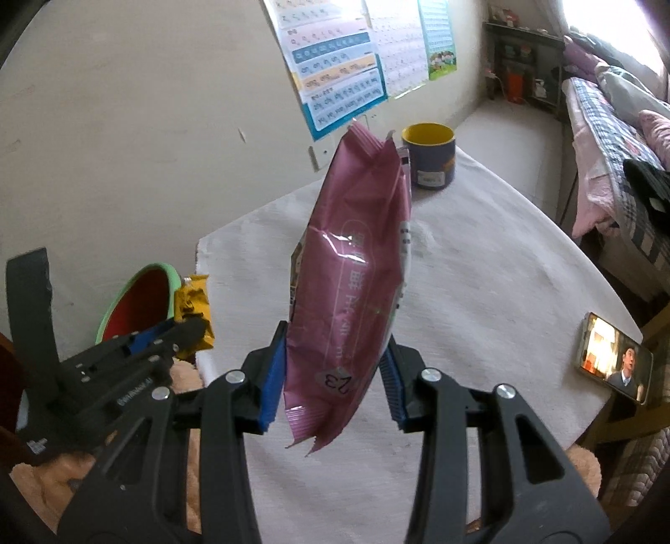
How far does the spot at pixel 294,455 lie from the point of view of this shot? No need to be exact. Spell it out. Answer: One hundred ninety-nine millimetres
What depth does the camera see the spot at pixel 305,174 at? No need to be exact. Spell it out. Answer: Seven hundred thirty-five millimetres
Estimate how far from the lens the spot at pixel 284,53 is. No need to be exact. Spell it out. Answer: Four hundred eighty-five millimetres
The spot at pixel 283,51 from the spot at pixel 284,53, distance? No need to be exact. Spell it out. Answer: Seven millimetres
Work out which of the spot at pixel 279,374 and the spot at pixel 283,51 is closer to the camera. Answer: The spot at pixel 279,374
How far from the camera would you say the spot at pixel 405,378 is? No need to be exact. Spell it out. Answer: Seventy-eight millimetres
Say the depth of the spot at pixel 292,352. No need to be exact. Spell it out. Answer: One hundred three millimetres
